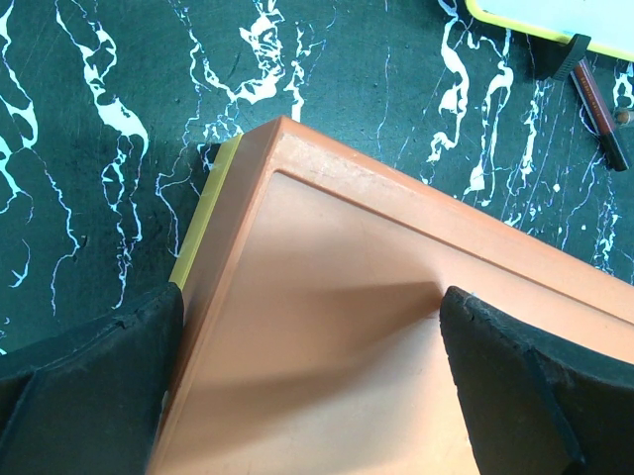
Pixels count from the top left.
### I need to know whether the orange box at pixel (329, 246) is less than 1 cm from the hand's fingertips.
Nope

